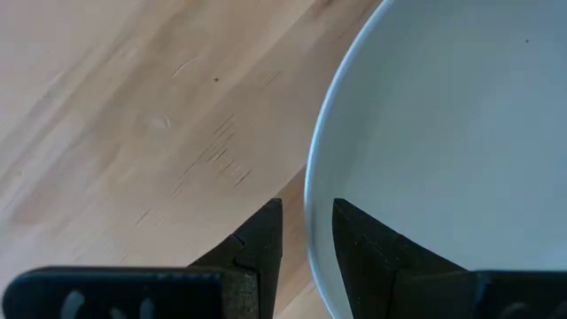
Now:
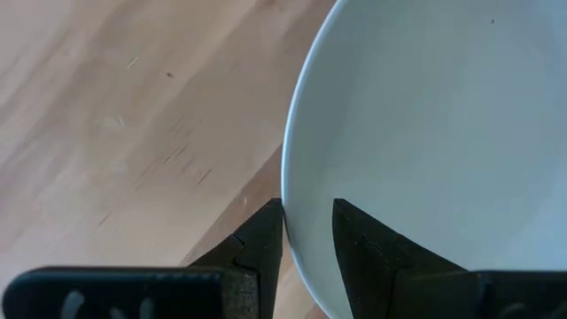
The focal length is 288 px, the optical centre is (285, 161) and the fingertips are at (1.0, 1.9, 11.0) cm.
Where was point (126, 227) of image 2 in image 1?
[163, 225]
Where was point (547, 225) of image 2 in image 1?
out of view
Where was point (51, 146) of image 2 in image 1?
[102, 143]
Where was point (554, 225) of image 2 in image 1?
out of view
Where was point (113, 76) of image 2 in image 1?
[165, 78]
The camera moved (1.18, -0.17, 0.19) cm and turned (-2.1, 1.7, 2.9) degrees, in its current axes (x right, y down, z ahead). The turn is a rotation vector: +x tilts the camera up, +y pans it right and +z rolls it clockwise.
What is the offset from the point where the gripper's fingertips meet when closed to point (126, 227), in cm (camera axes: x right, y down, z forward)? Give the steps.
In image 1: (163, 225)
Lens distortion: small
With the camera's turn undone = (163, 225) rotated by (2.1, -1.7, -2.9) degrees = (157, 221)
Parallax in x = 157 - 126 = 31 px
Pixels from centre = 157 - 285 = -128 px
Depth = (focal length * move right - pixels from centre * move ahead) / parallax = (288 * 1.18 - (-128) * 0.19) / 31 = (339.84 - (-24.32)) / 31 = 364.16 / 31 = 11.7 cm
Right of the camera = (x - centre x) * depth / focal length = (126 - 285) * 11.7 / 288 = -6.5 cm
Down from the camera = (y - centre y) * depth / focal length = (227 - 161) * 11.7 / 288 = 2.7 cm
From the fingertips = (right, down, depth) - fingertips = (-6.5, 2.7, 11.7) - (1.0, 1.9, 11.0) = (-7.5, 0.8, 0.7) cm
Would the fingertips close on that exact spot? no
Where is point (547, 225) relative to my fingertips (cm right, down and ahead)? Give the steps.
In image 1: out of view, so can't triangulate
Depth ≈ 15.5 cm
Right of the camera ≈ 14.3 cm
Down from the camera ≈ 3.5 cm
From the fingertips = (right, down, depth) - fingertips = (14.3, 3.5, 15.5) - (1.0, 1.9, 11.0) = (13.3, 1.6, 4.5) cm
Would the fingertips close on that exact spot? no
